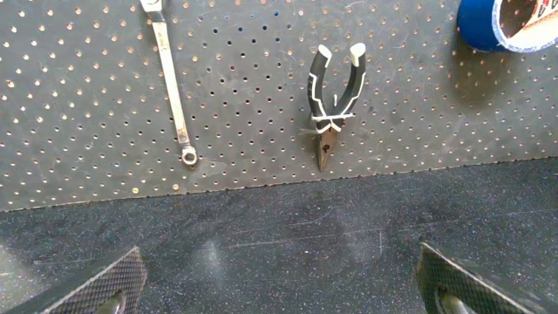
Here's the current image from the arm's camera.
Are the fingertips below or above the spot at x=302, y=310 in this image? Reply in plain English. In the image, the fingertips are above the spot at x=302, y=310.
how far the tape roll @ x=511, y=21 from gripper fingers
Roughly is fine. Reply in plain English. approx 0.39 meters
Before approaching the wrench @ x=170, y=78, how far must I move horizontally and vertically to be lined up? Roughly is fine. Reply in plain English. The move is 0.13 meters left and 0.01 meters up.
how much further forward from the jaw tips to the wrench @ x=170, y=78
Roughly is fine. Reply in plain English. That'd be 0.23 meters.
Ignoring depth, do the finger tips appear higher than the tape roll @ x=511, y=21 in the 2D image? No.
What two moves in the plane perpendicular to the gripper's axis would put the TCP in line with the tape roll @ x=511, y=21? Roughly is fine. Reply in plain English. Aligning the claw with the tape roll @ x=511, y=21 in gripper coordinates takes 0.24 meters right and 0.07 meters up.
